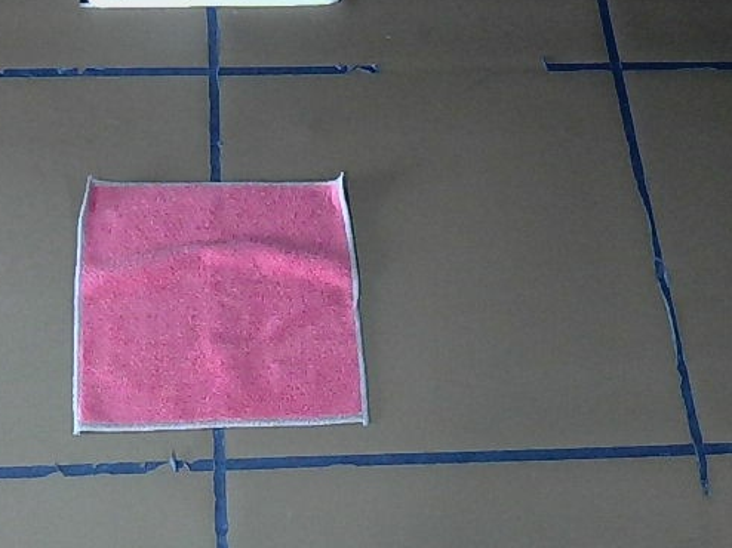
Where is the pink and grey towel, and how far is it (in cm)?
(199, 304), 88.8 cm
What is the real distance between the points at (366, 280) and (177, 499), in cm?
25.7
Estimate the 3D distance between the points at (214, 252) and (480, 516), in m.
0.321
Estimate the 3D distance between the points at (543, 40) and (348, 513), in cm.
52.8
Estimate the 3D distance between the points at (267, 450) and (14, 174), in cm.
35.2
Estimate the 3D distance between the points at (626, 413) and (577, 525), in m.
0.112
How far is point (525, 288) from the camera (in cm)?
91.7
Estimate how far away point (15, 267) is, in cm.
90.1
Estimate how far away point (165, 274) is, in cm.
89.7
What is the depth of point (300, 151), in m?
0.964
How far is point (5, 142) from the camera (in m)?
0.955
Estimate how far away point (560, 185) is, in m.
0.962
